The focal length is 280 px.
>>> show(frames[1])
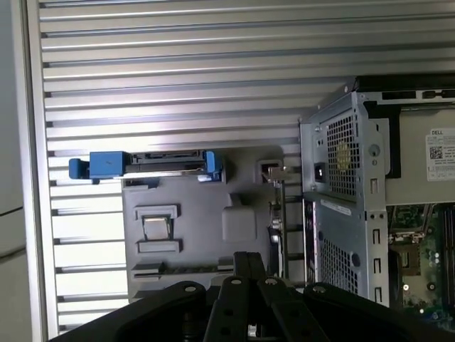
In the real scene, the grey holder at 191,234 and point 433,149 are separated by 0.277 metres, point to point.
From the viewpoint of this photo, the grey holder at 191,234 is 0.370 metres away.
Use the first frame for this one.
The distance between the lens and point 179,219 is 0.370 metres.
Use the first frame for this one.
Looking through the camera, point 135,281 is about 0.368 metres away.
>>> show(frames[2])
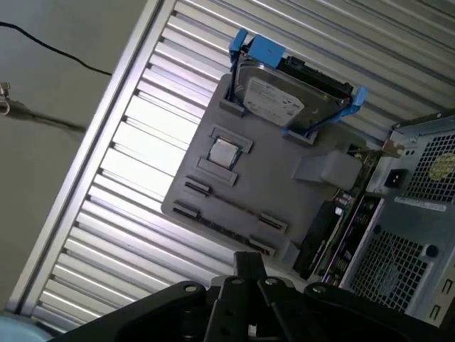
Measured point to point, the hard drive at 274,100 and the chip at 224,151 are 0.106 metres apart.
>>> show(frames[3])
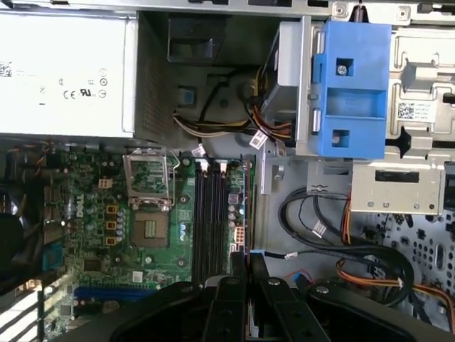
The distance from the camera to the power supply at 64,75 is 0.181 metres.
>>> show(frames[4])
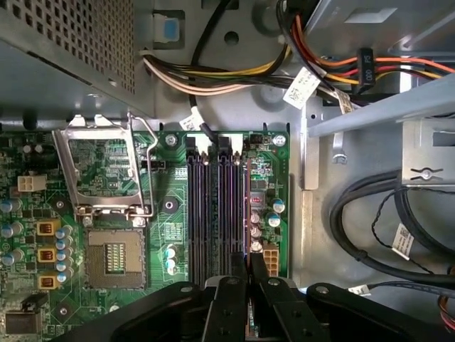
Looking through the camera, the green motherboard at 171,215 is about 0.191 metres away.
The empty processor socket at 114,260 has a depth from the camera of 0.192 metres.
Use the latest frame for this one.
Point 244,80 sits 0.184 metres from the camera.
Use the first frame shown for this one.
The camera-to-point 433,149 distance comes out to 0.225 metres.
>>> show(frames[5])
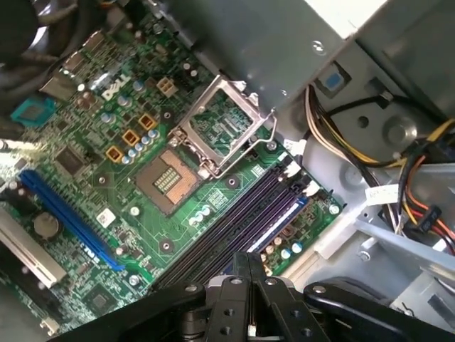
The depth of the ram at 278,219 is 0.213 metres.
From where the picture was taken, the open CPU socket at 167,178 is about 0.228 metres away.
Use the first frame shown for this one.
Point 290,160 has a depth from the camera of 0.378 metres.
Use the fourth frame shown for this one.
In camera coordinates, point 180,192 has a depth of 0.189 metres.
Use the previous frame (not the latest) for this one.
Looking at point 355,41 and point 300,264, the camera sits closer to point 355,41.
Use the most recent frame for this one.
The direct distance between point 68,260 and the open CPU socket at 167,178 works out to 0.107 metres.
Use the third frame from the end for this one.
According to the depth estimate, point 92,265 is 0.330 metres from the camera.
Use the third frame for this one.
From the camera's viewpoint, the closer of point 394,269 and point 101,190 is point 394,269.
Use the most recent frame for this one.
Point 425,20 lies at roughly 0.165 metres from the camera.
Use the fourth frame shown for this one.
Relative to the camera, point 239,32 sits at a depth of 0.193 metres.
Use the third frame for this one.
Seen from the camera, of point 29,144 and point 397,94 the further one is point 29,144.
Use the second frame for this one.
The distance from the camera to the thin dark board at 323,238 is 0.305 metres.
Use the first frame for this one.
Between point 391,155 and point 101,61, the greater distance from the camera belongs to point 101,61.
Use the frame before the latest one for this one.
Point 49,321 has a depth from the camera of 0.195 metres.
